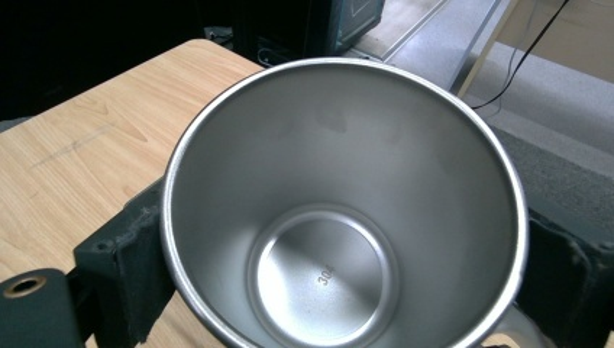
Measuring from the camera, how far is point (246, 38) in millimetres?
1411

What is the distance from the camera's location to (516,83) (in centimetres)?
167.8

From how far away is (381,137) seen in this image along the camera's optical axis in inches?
3.71

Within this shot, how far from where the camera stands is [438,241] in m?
0.088

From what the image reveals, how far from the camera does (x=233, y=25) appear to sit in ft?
4.602

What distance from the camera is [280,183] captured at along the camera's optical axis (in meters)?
0.103

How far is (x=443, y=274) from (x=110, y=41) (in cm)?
122.2

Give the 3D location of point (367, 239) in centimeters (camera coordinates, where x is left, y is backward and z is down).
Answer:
(-2.1, -10.9, 2.3)

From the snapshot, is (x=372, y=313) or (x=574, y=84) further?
(x=574, y=84)

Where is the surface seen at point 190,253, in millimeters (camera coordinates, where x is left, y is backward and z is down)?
(27, -72, 18)

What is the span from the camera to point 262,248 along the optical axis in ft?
0.346

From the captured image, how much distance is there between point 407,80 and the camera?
0.277 ft

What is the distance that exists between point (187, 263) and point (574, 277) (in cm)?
7.7

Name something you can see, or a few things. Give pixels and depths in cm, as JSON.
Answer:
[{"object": "steel cup", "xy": [341, 210], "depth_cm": 11.5}]

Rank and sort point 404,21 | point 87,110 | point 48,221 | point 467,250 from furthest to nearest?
point 404,21 > point 87,110 > point 48,221 > point 467,250

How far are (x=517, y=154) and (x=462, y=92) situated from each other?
36.5cm

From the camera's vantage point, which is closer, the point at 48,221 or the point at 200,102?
the point at 48,221
